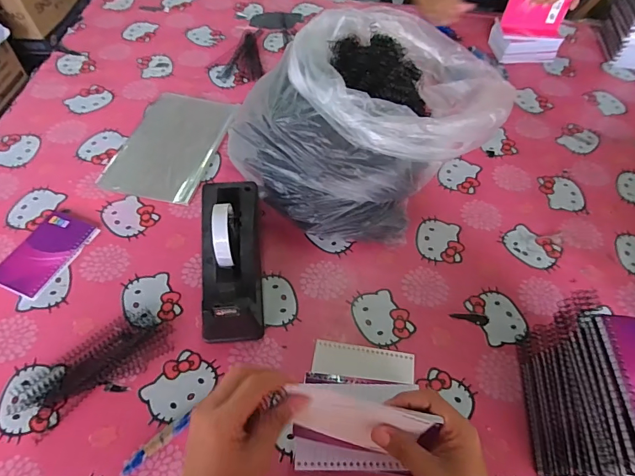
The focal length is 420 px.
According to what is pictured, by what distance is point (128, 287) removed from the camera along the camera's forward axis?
0.605 meters

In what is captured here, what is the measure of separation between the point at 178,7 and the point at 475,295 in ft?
3.322

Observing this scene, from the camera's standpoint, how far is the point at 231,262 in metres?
0.543

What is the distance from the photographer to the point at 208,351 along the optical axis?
553 millimetres

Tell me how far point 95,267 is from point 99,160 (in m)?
0.230

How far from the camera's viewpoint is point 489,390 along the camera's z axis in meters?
0.535

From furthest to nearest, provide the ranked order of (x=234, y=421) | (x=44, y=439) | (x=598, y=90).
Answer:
(x=598, y=90), (x=44, y=439), (x=234, y=421)

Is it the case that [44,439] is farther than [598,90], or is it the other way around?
[598,90]

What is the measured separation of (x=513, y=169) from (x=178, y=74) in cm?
72.1

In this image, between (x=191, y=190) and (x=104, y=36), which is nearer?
(x=191, y=190)

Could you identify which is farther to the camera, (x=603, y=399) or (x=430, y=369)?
(x=430, y=369)

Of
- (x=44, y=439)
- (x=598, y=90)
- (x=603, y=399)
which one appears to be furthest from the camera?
(x=598, y=90)

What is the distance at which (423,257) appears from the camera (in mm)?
644

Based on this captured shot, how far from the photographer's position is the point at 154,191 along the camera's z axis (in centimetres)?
70.1

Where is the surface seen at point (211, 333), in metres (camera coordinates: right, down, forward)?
(-0.138, 0.123, 0.545)

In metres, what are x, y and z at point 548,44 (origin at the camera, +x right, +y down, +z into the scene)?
(0.541, -0.453, 0.949)

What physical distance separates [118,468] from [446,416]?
0.370 meters

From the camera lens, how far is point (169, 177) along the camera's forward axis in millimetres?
715

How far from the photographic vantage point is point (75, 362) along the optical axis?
0.542 meters

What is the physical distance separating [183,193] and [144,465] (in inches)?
15.71

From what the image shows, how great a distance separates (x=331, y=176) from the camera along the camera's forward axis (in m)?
0.577

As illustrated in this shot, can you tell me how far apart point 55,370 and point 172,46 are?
0.746 metres

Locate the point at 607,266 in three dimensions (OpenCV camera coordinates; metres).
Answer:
(0.457, 0.044, 0.645)
